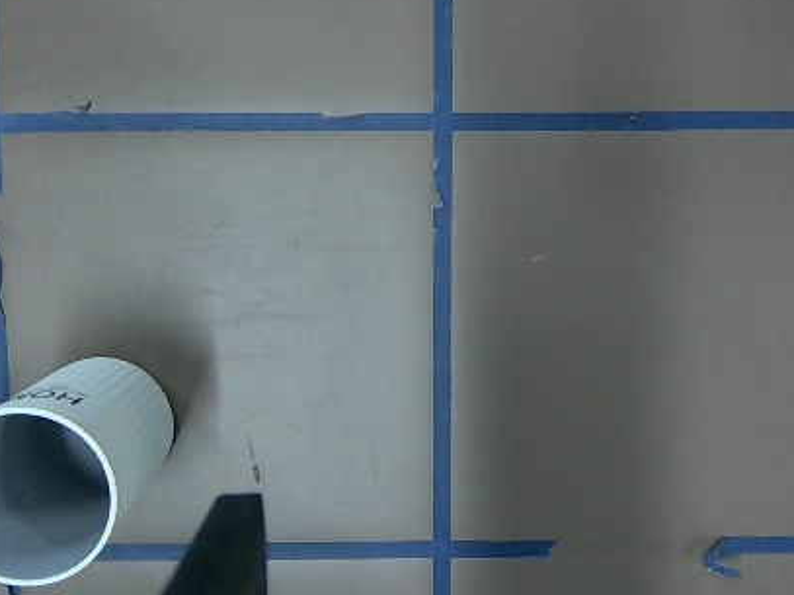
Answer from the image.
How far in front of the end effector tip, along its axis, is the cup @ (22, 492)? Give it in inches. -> 10.8 inches or so.
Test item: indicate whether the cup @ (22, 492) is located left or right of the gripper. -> Pretty sure it's left.
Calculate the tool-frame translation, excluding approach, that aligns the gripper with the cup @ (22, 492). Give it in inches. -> Shift 9.2 inches left and 4.9 inches down.
